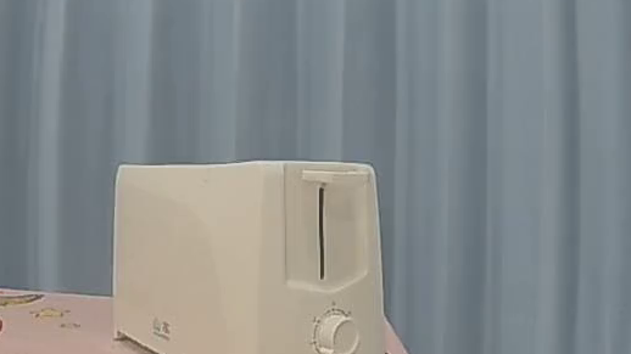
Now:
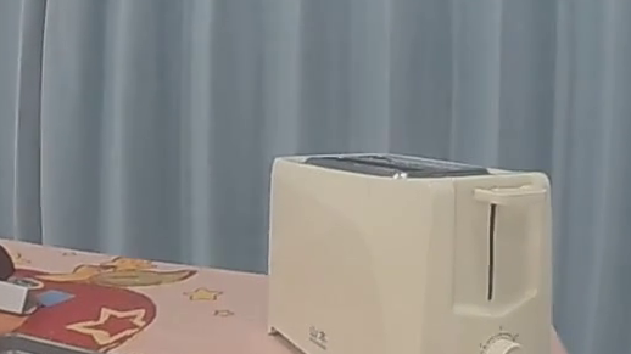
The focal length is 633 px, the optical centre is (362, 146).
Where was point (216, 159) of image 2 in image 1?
[64, 199]
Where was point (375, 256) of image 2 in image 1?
[212, 238]
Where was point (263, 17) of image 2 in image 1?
[113, 56]
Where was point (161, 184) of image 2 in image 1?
[8, 226]
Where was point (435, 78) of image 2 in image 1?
[280, 115]
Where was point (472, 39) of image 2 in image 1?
[315, 78]
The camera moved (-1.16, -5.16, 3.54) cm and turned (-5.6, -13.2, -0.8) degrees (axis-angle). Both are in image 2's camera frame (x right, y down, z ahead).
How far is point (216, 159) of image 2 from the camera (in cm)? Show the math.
Same point in image 1: (64, 199)
Lens distortion: too large to triangulate
Depth ≈ 130.7 cm
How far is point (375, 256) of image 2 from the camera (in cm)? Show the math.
Same point in image 1: (212, 238)
Lens distortion: small
With the camera's turn undone = (212, 238) rotated by (5.6, 13.2, 0.8) degrees = (361, 173)
Disparity in y = 173 - 256 = -83 px
Pixels from centre = 173 - 146 = 27 px
Depth = (focal length · move down - pixels from centre · move ahead) / disparity = (633 · (-5.16) - 27 · 3.54) / (-83) = (-3266.28 - 95.58) / (-83) = -3361.86 / (-83) = 40.5 cm
